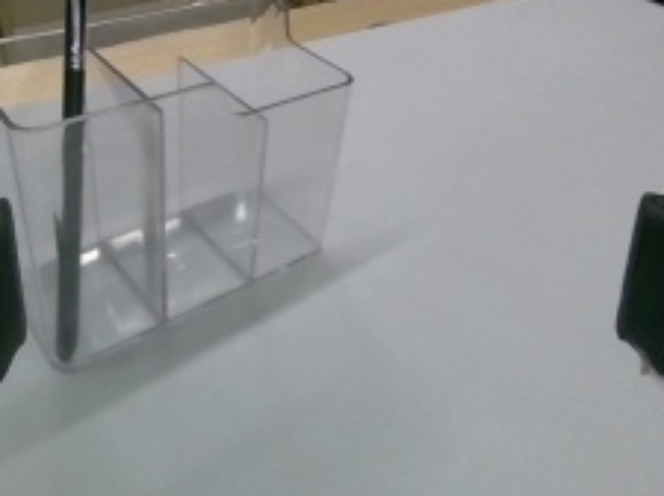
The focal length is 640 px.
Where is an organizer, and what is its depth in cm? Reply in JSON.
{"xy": [190, 169], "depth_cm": 21.0}
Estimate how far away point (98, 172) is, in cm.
18.7
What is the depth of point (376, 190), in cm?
32.8
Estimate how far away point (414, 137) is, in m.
0.375
